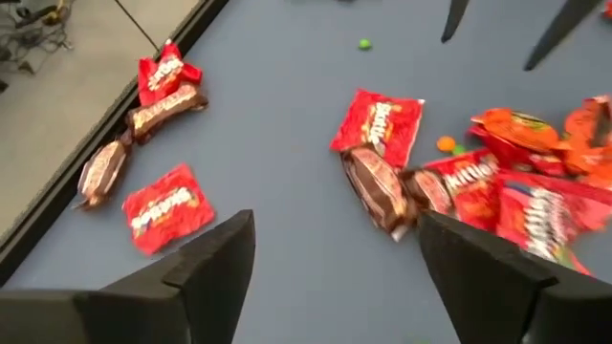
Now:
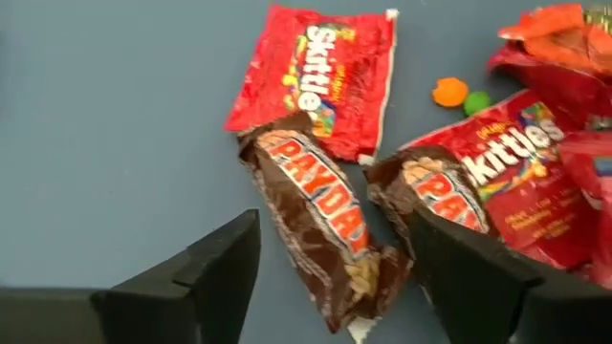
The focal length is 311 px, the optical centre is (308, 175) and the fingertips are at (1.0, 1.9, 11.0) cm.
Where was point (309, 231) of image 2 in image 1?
[374, 191]
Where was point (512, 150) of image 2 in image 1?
[471, 174]
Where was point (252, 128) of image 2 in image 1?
[345, 148]
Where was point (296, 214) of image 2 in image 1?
[370, 184]
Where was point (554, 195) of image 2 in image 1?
[488, 198]
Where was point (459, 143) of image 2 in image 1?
[445, 168]
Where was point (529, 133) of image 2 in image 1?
[481, 167]
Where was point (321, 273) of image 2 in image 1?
[379, 209]
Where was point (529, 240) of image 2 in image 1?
[472, 216]
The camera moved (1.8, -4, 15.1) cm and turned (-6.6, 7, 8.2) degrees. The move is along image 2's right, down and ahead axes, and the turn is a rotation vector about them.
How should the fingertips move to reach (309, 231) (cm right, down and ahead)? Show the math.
Match in image 1: (374, 191)
Lens distortion: small
With the camera's turn undone = (374, 191) rotated by (6.6, -7, -8.2) degrees = (334, 149)
Parallax in y = 149 − 231 = -82 px
Pixels from centre = 149 − 175 = -26 px
Depth = (focal length × move down − pixels from centre × move ahead) / parallax = (311 × (-4) − (-26) × 15.1) / (-82) = (-1244 − (-392.6)) / (-82) = -851.4 / (-82) = 10.4 cm
Right of the camera = (x − centre x) × depth / focal length = (309 − 308) × 10.4 / 311 = 0.0 cm
Down from the camera = (y − centre y) × depth / focal length = (231 − 175) × 10.4 / 311 = 1.9 cm
Offset = (right, down, depth) − fingertips = (0.0, 1.9, 10.4) − (1.0, 1.9, 11.0) = (-1.0, 0.0, -0.6) cm
Between the fingers? yes
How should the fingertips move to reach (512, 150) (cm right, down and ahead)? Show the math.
Match in image 1: (471, 174)
Lens distortion: small
With the camera's turn undone = (471, 174) rotated by (6.6, -7, -8.2) degrees = (423, 119)
Parallax in x = 423 − 512 = -89 px
Pixels from centre = 423 − 308 = 115 px
Depth = (focal length × move right − pixels from centre × move ahead) / parallax = (311 × 1.8 − 115 × 15.1) / (-89) = (559.8 − 1736.5) / (-89) = -1176.7 / (-89) = 13.2 cm
Right of the camera = (x − centre x) × depth / focal length = (512 − 308) × 13.2 / 311 = 8.7 cm
Down from the camera = (y − centre y) × depth / focal length = (150 − 175) × 13.2 / 311 = -1.1 cm
Offset = (right, down, depth) − fingertips = (8.7, -1.1, 13.2) − (1.0, 1.9, 11.0) = (7.7, -3.0, 2.2) cm
Between the fingers? no
